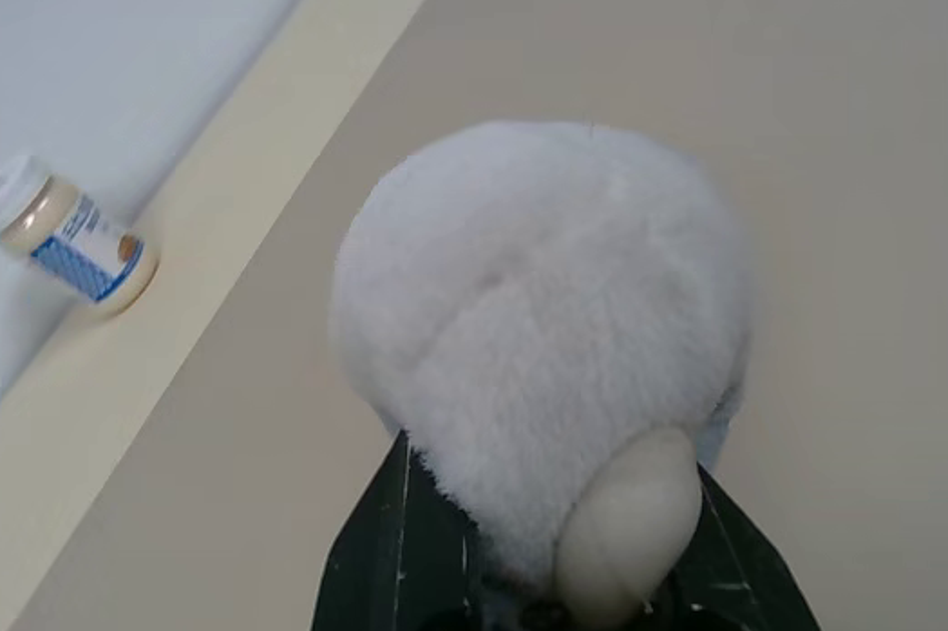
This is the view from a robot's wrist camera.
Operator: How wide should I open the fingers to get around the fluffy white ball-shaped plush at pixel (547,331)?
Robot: 4.0 cm
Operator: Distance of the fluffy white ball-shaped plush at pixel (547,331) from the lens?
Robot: 6.6 cm
